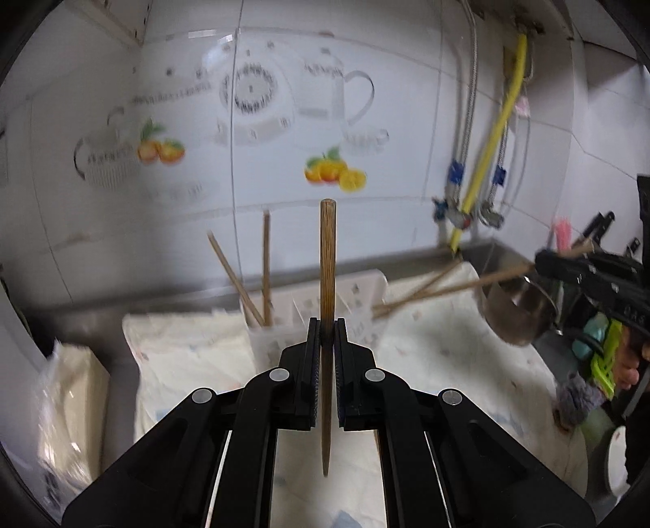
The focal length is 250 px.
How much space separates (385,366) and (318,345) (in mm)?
323

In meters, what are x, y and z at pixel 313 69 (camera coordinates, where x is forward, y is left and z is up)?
(0.253, 0.019, 0.250)

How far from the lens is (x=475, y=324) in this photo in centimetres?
46.5

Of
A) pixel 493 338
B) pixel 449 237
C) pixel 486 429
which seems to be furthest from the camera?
pixel 449 237

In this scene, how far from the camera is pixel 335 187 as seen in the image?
35.9cm

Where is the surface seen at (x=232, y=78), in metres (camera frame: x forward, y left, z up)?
(0.225, 0.114, 0.221)

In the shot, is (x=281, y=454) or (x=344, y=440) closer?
(x=281, y=454)

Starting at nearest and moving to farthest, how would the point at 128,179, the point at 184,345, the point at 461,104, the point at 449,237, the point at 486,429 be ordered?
1. the point at 486,429
2. the point at 128,179
3. the point at 184,345
4. the point at 461,104
5. the point at 449,237

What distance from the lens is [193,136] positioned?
0.245m

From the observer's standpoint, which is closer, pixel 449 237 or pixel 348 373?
pixel 348 373

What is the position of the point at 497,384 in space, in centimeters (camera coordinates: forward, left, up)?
(32.9, -30.0, -21.5)

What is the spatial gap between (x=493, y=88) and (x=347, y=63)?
1.198 ft

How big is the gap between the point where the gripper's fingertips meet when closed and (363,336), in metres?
0.205

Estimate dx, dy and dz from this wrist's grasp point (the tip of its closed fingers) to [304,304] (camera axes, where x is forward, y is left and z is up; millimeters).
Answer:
(197, 31, -20)

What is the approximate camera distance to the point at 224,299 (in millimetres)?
343

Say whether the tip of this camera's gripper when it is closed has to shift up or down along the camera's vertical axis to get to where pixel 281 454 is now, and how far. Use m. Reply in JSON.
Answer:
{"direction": "down", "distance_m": 0.206}

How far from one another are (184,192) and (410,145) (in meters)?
0.351

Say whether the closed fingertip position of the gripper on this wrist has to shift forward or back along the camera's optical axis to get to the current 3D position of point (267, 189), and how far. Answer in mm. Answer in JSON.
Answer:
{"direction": "forward", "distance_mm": 191}

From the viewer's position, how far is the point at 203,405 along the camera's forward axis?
61 millimetres

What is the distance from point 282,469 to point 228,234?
1.058 ft

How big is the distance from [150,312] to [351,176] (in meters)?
0.365

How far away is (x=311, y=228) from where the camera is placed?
379 mm

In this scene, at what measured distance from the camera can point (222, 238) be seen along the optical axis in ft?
1.083

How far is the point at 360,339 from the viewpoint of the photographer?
32.1cm

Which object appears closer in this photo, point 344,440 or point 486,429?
point 486,429

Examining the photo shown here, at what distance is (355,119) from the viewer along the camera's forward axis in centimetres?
31.2

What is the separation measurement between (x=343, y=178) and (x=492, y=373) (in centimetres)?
42.9
